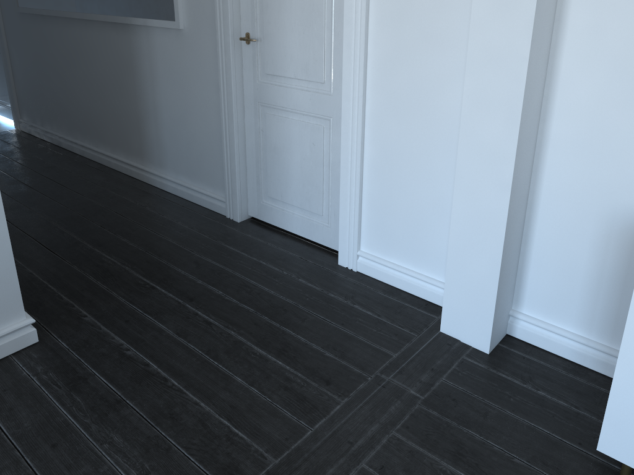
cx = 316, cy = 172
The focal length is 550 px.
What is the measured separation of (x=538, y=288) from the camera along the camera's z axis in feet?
7.32

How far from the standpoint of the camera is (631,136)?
186 cm

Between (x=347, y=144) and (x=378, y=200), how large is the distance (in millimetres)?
313

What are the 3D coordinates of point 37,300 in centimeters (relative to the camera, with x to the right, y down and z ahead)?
(-133, 61, 258)

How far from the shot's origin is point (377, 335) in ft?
7.70

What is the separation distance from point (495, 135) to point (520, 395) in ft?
3.16

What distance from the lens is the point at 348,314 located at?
2.49 meters

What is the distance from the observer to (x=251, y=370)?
2.13 metres

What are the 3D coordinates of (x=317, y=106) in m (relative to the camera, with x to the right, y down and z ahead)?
(0.00, -0.34, 2.85)

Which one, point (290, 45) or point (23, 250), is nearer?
point (290, 45)

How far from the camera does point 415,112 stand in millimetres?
2404

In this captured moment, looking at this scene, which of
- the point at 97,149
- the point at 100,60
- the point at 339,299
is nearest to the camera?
the point at 339,299

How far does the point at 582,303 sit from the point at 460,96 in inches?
37.0

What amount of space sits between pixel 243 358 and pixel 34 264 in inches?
56.0

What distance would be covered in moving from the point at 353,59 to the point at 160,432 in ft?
5.61

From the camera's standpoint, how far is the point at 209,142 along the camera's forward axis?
3452mm

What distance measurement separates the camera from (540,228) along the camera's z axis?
216cm

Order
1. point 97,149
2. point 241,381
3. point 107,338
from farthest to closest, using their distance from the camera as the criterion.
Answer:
point 97,149, point 107,338, point 241,381

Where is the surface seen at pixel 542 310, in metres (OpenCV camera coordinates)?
(0.93, 0.57, 2.24)

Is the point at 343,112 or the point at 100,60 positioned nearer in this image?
the point at 343,112

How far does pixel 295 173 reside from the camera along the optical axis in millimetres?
3082

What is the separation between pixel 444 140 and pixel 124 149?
9.02ft

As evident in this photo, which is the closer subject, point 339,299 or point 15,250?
point 339,299
